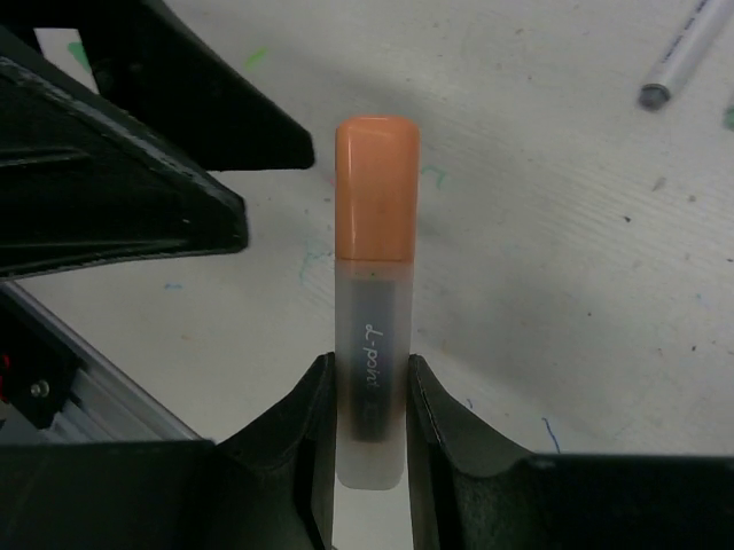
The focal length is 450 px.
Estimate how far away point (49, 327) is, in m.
0.361
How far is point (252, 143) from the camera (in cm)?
16.4
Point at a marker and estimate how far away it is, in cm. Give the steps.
Location: (694, 37)
Edge pixels: (672, 43), (700, 61)
Apparent span = √((700 − 672)² + (61 − 43)²) = 33 px
Physical span ≈ 1.5 cm
Distance from the camera = focal length × physical span / apparent span = 450 × 1.5 / 33 = 20.5 cm
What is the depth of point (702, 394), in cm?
20.3
